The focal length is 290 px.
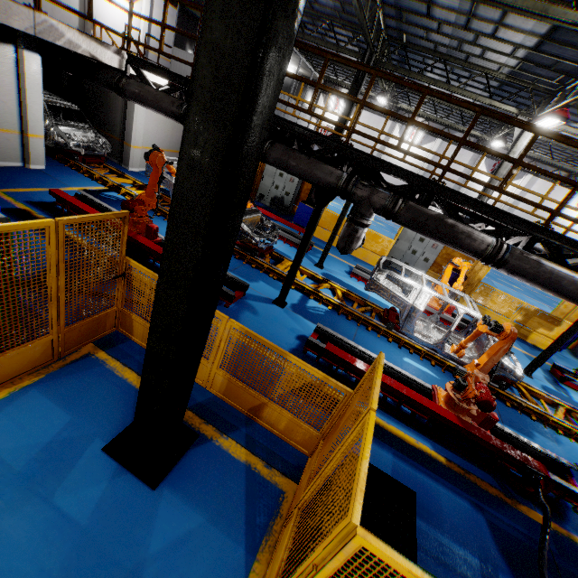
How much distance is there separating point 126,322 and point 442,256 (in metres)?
14.5

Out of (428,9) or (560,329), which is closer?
(428,9)

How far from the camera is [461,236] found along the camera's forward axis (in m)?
5.30

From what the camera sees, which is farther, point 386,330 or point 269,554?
point 386,330

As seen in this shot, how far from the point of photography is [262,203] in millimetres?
16469

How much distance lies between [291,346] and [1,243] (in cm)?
502

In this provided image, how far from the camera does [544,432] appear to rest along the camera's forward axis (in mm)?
7309

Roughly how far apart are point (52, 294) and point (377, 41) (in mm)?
17962

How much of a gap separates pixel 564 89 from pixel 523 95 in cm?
293

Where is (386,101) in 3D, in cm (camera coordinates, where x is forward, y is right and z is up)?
(1891, 635, 1226)

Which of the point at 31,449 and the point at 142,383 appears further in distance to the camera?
the point at 31,449

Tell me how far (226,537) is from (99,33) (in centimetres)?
2422

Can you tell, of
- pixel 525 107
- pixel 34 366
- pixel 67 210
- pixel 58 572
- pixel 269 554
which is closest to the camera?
pixel 58 572

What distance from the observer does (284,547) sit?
296 centimetres

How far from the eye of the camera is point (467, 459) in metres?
5.60

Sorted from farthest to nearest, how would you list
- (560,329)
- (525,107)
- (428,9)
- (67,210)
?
(525,107)
(560,329)
(428,9)
(67,210)

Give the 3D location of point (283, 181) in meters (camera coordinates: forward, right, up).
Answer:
(15.63, -0.32, 5.84)

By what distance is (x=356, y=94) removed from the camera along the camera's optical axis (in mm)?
13164

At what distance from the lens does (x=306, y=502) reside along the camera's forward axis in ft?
10.4

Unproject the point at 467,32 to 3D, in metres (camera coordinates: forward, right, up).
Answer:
(10.38, 6.40, 9.22)

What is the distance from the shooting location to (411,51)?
1399 centimetres

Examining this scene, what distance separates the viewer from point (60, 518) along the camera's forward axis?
293cm

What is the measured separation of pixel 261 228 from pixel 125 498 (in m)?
8.34
